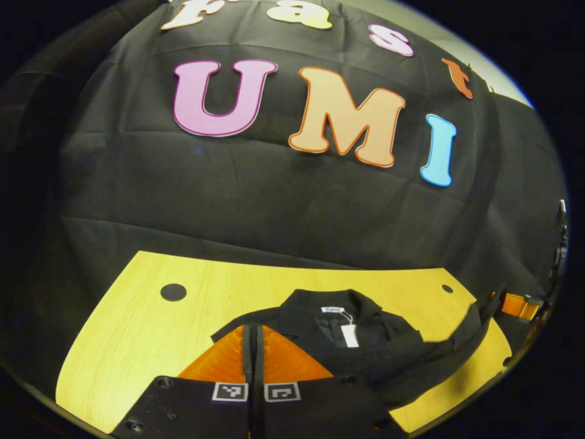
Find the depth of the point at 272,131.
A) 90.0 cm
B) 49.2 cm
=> B)
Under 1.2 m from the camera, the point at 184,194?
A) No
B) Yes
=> B)
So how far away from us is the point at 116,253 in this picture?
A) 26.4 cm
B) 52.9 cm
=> B)
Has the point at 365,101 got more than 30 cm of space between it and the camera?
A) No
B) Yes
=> B)
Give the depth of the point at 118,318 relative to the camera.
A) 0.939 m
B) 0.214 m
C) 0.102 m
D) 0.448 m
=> B)
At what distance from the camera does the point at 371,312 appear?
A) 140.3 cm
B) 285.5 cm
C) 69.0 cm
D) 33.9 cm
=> D)
